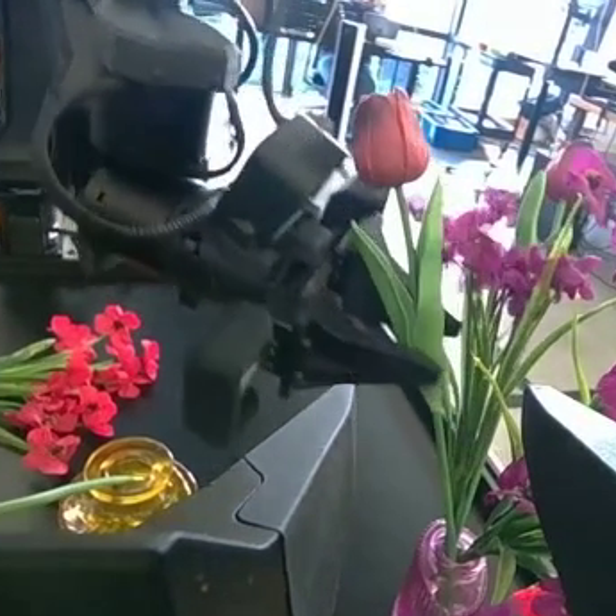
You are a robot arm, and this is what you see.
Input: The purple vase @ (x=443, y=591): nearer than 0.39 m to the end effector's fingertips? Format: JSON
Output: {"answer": true}
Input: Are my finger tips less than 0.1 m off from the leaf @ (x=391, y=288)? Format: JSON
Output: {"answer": false}
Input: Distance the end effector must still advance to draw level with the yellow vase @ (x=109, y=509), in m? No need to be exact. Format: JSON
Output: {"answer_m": 0.15}
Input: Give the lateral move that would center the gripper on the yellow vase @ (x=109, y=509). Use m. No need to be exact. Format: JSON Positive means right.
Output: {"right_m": -0.16}
